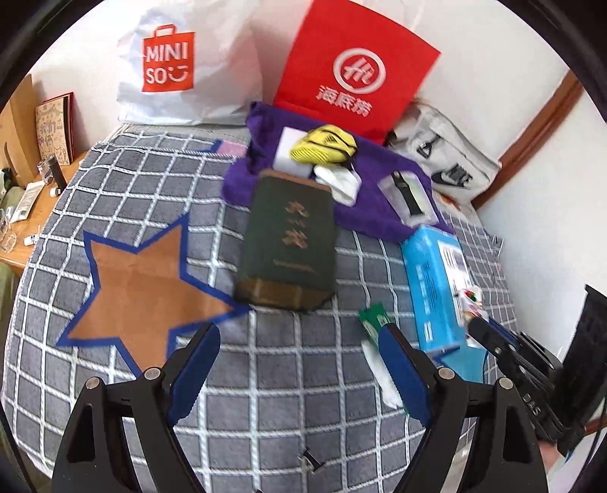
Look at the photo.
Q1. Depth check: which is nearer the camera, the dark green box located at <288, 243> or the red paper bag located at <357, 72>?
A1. dark green box

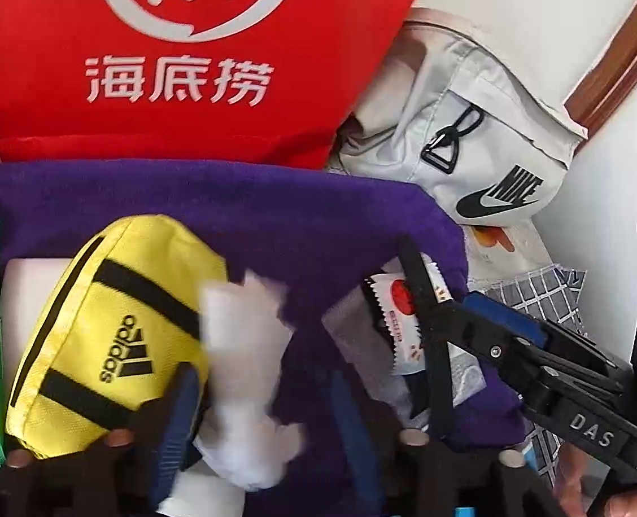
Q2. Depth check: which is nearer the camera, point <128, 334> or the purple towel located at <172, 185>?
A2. point <128, 334>

